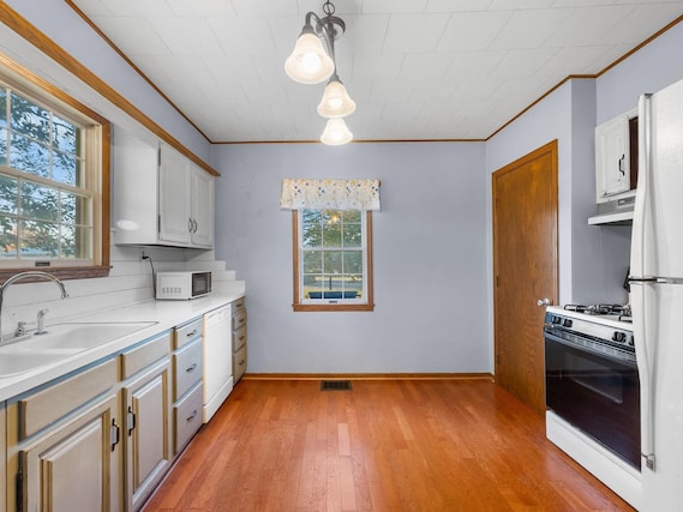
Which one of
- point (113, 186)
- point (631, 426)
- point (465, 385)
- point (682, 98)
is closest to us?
point (682, 98)

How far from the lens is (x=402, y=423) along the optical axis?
107 inches

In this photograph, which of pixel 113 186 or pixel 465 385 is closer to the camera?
pixel 113 186

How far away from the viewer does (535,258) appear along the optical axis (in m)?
2.88

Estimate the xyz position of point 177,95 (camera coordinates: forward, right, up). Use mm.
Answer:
(2689, -1292, 1261)

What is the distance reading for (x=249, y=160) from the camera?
12.3 feet

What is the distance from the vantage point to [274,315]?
3718 mm

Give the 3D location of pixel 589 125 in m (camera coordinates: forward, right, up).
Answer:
(2.49, 1.76, 0.93)

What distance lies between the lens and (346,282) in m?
3.84

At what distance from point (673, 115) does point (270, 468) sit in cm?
261

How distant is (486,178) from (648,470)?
2.89m

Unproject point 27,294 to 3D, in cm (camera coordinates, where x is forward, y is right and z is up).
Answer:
(175, -162, -20)

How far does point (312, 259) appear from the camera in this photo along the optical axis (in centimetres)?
384

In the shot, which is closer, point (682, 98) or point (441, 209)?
point (682, 98)

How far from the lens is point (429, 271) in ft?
12.3

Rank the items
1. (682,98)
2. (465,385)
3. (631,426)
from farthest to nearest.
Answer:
(465,385)
(631,426)
(682,98)

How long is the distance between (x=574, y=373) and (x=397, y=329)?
178 centimetres

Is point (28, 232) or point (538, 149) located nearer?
point (28, 232)

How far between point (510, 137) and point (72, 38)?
3.34 metres

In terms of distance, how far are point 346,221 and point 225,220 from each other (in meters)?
1.32

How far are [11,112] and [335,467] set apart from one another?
8.69 ft

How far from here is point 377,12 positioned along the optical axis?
5.94 ft

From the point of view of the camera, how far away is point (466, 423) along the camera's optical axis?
8.95ft
